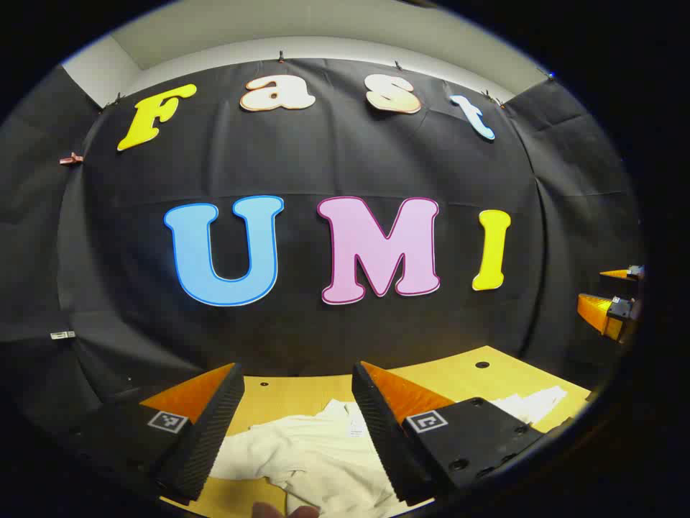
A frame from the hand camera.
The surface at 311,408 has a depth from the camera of 49.0 cm.
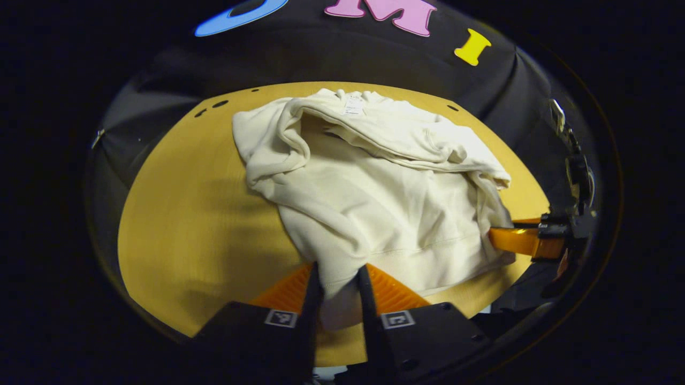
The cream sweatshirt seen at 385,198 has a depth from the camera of 18.0 cm.
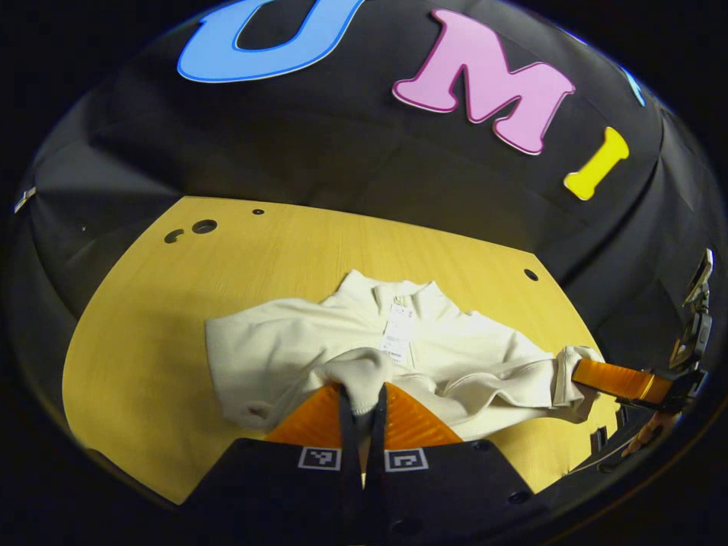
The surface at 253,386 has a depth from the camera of 21.8 cm.
